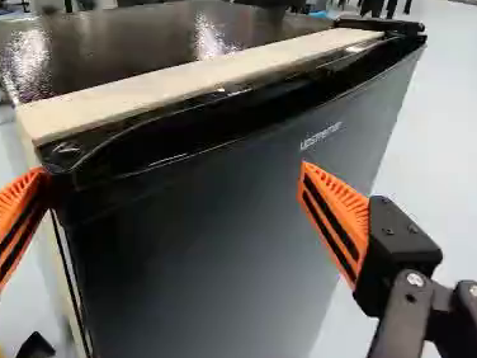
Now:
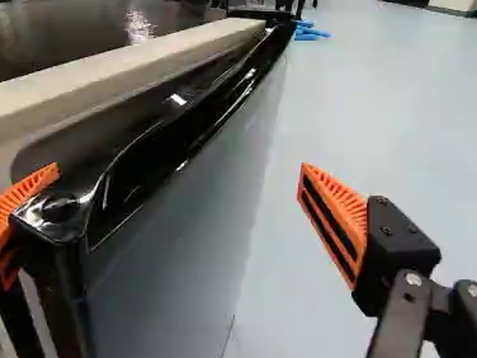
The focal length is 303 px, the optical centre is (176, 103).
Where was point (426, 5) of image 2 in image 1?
out of view
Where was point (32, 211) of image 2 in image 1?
moved
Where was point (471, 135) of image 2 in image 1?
out of view
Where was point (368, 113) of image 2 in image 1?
[475, 138]
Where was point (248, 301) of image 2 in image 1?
[326, 336]
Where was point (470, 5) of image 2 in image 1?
out of view
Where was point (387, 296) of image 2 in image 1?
on the gripper
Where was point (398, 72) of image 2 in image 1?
out of view
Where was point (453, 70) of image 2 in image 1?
out of view
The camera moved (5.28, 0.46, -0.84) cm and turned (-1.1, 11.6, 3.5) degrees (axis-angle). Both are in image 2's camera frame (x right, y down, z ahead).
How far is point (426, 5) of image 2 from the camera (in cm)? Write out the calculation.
Match in image 1: out of view, so can't triangulate
Depth ≈ 578.2 cm
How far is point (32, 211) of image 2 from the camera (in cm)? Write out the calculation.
Match in image 1: it moved, so can't triangulate
Depth ≈ 12.8 cm
